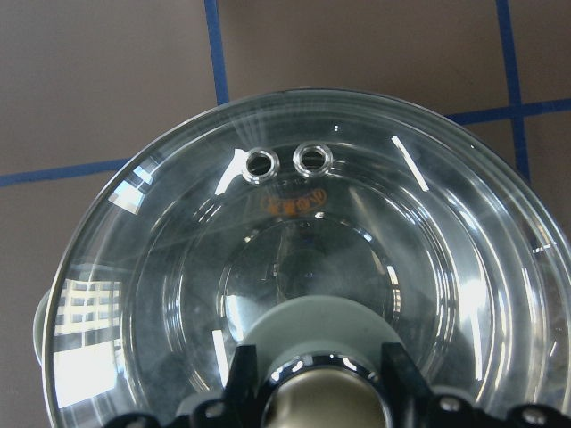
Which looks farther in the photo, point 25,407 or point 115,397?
point 25,407

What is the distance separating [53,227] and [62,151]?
6.6 cm

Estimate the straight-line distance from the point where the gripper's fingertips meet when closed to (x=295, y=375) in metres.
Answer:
0.029

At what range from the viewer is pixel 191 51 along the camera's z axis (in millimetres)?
346

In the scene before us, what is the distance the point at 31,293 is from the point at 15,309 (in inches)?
0.80

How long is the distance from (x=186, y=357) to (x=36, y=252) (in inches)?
7.72

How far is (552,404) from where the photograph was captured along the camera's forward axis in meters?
0.183

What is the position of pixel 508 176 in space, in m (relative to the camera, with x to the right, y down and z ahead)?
(0.098, -0.015, 0.184)

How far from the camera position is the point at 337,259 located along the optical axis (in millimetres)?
277

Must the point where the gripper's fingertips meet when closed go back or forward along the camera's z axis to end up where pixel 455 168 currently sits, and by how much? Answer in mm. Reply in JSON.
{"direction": "forward", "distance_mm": 39}

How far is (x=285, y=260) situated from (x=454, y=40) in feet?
0.752

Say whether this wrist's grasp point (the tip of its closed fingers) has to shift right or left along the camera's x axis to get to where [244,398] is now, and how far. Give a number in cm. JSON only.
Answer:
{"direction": "left", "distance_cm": 2.4}

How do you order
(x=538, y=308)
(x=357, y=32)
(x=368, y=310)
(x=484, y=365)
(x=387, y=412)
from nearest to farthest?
(x=387, y=412)
(x=368, y=310)
(x=538, y=308)
(x=484, y=365)
(x=357, y=32)

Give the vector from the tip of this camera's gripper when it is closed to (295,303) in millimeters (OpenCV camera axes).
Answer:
(-9, -23, 5)

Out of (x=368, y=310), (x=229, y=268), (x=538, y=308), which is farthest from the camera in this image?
(x=229, y=268)

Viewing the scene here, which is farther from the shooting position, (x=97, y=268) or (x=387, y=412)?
(x=97, y=268)

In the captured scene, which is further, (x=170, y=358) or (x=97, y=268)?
(x=170, y=358)

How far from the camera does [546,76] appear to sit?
13.21 inches

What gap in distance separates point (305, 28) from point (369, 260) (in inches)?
7.91

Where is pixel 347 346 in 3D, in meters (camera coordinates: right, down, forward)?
(0.021, 0.049, 0.150)

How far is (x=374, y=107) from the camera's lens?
19.7 cm

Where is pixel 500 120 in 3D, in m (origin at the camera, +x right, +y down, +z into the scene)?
(0.172, -0.074, 0.337)

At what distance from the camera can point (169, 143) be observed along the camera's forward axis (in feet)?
0.653

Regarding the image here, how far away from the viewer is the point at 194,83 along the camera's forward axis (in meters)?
0.346

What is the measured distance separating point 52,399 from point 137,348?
47 millimetres

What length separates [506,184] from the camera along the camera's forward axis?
0.186 meters

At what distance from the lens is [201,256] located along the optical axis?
0.841ft
